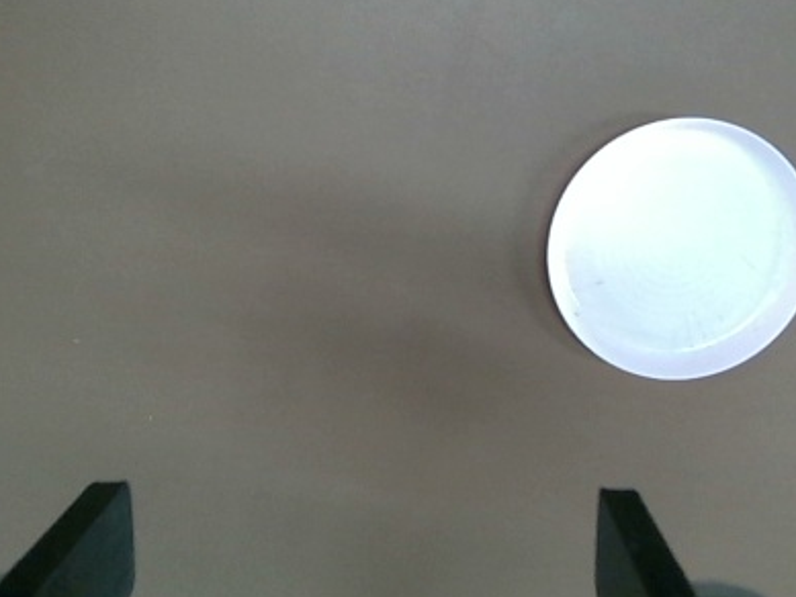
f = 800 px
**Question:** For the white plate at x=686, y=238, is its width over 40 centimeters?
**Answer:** Nope.

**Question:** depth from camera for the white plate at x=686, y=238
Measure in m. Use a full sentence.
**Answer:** The white plate at x=686, y=238 has a depth from the camera of 0.554 meters.

